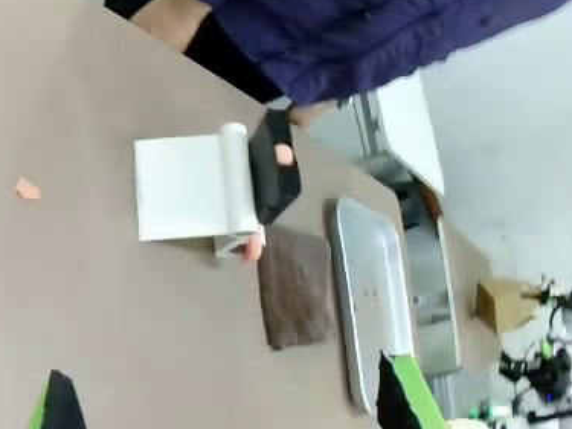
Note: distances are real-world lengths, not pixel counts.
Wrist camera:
What distance separates the spot at pixel x=543, y=158 from the spot at pixel x=476, y=209?

0.666 metres.

What's the range from the camera to the spot at pixel x=476, y=209?

4.132 metres.

What's the additional depth of the spot at pixel x=154, y=51 compared with the spot at pixel x=57, y=144?

0.158 metres.

Is the camera more than 2 metres away from the spot at pixel x=543, y=158? Write 1 for yes and 0 for no.

1

Guess how far the spot at pixel x=141, y=251 is from the lens.

0.503 metres.

Give the 3D distance separating the spot at pixel x=141, y=251 and the spot at pixel x=154, y=51.

0.241 metres.

Please tell me the depth of the spot at pixel x=80, y=83 as seen from the camera.

0.480 metres.

Roughly how far is the spot at pixel x=80, y=83 from the spot at pixel x=57, y=144 in the actual scene?

0.075 metres.

